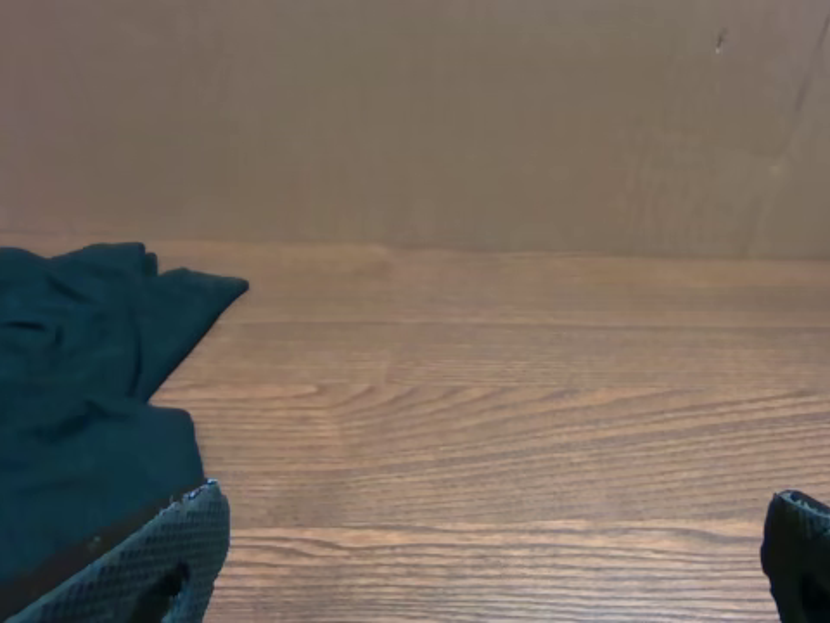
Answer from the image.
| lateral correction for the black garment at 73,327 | left |
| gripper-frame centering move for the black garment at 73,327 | left: 12.2 inches / down: 4.6 inches |
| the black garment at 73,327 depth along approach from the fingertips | 11.3 inches |
